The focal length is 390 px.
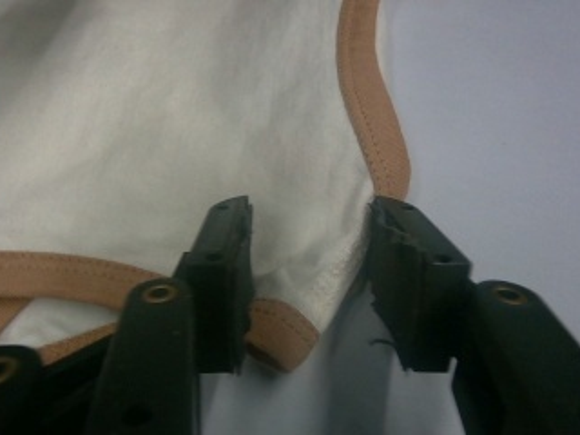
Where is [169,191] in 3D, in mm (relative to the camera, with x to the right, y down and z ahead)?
(-32, -7, 102)

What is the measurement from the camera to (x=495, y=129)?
0.413 ft

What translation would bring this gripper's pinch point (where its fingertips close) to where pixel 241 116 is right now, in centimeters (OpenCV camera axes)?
(-1.9, -3.7, 0.0)

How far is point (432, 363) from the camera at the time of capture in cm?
7.5

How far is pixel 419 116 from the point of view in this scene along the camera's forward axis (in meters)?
0.129

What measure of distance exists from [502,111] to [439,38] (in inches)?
1.44

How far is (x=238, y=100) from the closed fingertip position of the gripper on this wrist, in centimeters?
4.7

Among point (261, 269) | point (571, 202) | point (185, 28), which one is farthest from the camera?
point (185, 28)

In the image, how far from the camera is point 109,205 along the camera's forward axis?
99mm

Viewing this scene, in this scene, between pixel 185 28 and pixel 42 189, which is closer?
pixel 42 189

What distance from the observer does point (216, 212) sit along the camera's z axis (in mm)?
92

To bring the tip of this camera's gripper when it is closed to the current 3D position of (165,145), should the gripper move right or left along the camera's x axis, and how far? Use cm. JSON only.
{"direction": "left", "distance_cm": 4.0}

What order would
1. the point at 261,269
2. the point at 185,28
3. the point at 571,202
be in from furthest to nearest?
the point at 185,28
the point at 571,202
the point at 261,269

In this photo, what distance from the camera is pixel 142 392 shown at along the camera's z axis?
0.048m

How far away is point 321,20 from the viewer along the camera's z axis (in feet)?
0.446

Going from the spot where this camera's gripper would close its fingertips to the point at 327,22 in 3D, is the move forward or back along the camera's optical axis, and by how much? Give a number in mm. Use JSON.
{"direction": "forward", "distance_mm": 22}

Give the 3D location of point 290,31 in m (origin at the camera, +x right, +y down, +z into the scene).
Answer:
(0.000, -0.063, 0.132)

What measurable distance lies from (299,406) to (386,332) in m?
0.027

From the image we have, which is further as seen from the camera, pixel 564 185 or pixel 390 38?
pixel 390 38

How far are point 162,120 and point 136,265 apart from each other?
0.045 m

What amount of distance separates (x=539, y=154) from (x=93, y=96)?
136mm

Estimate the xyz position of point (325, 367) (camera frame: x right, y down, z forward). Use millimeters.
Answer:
(8, 37, 97)

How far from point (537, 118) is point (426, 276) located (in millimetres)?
89

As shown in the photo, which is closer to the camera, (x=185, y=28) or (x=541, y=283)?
(x=541, y=283)

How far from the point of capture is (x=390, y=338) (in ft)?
0.319

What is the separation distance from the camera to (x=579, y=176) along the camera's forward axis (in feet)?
0.386
